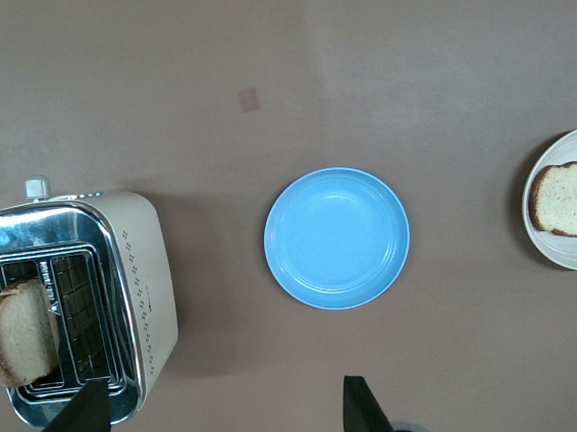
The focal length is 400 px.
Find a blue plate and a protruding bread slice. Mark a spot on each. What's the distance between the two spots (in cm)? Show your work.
Blue plate: pixel (337, 226), depth ≈ 55.5 cm
Protruding bread slice: pixel (16, 325), depth ≈ 38.3 cm
Gap in the image plane ≈ 36.3 cm
Depth gap = 55.5 - 38.3 = 17.2 cm
Distance = sqrt(gap in the image plane^2 + depth gap^2) = sqrt(36.3^2 + 17.2^2) = 40.2 cm
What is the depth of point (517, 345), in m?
0.587
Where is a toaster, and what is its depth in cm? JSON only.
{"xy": [93, 247], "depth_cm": 39.0}
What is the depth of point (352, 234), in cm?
55.6
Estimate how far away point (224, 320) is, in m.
0.592
